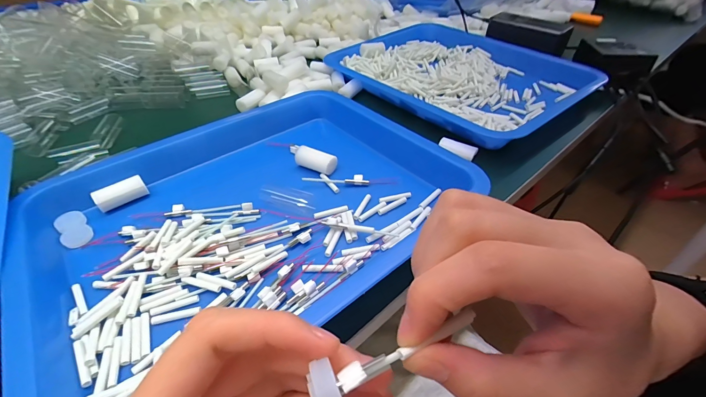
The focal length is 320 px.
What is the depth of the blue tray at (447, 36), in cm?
46.6
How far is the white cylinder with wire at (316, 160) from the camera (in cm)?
32.4
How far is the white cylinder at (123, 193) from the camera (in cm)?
29.0
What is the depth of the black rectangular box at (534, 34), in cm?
54.6
